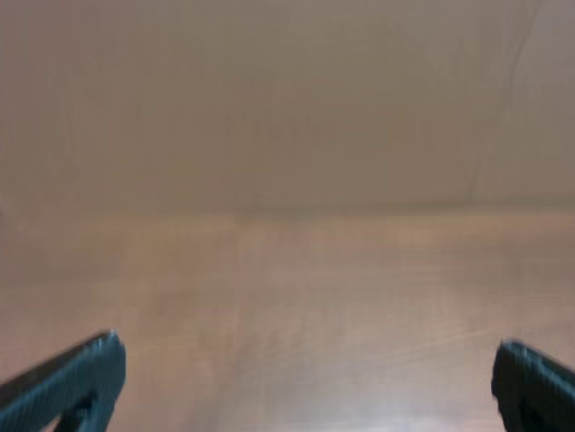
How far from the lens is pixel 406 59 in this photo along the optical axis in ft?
1.769

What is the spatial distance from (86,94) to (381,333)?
0.518 meters

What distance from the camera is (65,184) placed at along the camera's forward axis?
0.632 m

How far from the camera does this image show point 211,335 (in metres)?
0.524

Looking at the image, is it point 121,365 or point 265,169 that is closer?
point 121,365

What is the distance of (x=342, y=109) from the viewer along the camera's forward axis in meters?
0.578

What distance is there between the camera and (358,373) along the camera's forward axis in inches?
18.63

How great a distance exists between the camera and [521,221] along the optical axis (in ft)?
2.347

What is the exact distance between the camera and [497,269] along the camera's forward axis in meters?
0.630

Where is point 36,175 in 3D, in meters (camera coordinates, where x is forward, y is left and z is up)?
(0.620, 0.385, 0.062)

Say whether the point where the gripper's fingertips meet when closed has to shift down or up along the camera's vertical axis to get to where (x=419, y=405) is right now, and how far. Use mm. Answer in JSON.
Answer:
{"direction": "down", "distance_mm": 184}

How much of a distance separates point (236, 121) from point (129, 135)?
0.157 meters

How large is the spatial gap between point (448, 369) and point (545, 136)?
42.5cm

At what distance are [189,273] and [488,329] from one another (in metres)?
0.451

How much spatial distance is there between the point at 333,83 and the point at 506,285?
415 mm

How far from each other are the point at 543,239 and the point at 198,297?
24.57 inches

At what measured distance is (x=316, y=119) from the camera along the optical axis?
1.918 ft

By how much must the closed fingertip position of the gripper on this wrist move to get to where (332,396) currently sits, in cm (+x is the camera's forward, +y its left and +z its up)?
(35.3, -4.8, -17.6)

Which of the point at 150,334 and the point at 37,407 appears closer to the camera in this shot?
the point at 37,407

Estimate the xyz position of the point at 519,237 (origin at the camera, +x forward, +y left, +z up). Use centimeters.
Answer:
(70.2, -43.6, -3.9)

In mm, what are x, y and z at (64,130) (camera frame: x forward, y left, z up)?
(577, 320, 123)

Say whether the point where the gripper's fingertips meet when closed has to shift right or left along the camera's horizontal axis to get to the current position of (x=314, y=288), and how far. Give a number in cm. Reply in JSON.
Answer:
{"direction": "right", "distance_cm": 3.7}

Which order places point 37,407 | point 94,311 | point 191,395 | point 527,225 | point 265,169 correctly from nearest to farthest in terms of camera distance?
1. point 37,407
2. point 191,395
3. point 94,311
4. point 265,169
5. point 527,225

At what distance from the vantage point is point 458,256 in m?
0.657

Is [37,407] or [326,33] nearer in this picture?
[37,407]

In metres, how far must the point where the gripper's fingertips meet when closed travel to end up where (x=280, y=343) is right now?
0.437

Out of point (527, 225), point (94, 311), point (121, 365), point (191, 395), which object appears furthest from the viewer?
point (527, 225)
